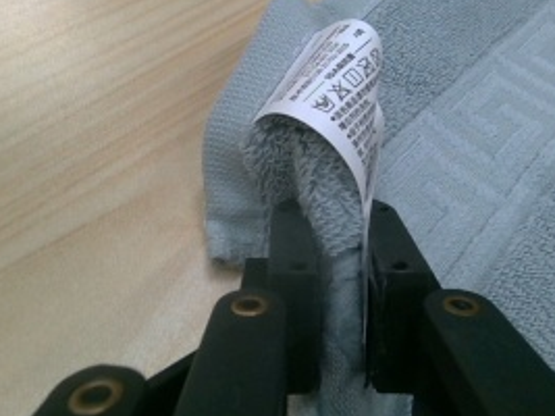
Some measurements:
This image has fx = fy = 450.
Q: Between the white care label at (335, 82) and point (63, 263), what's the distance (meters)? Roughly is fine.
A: I get 0.08 meters.
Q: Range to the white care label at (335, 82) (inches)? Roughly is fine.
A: Looks like 4 inches.
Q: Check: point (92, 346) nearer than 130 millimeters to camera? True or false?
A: True
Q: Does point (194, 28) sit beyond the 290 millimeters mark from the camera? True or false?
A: False
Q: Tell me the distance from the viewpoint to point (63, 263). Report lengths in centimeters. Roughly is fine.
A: 11 centimeters.
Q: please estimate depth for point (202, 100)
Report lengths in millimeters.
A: Looks like 138 millimeters.
